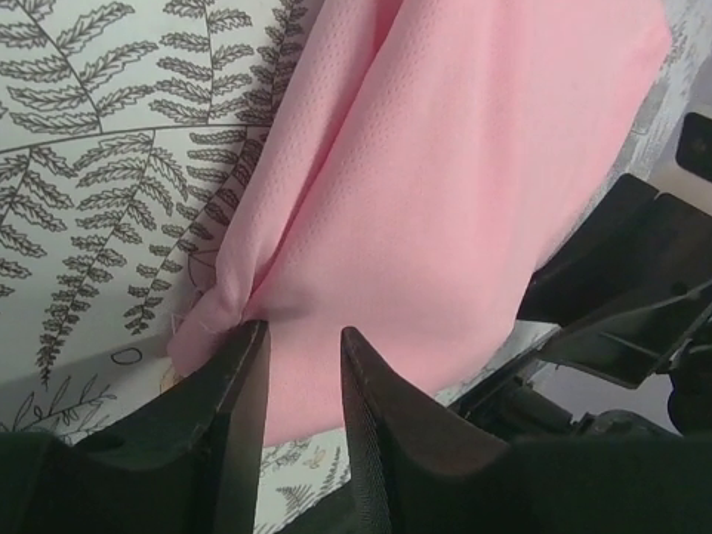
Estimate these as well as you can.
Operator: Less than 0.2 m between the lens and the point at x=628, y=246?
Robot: no
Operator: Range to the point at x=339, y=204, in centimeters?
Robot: Depth: 14 cm.
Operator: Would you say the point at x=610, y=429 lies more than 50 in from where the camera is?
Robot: no
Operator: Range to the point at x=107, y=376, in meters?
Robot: Somewhere near 0.13 m.
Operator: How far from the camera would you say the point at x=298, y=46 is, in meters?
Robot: 0.13 m, roughly.
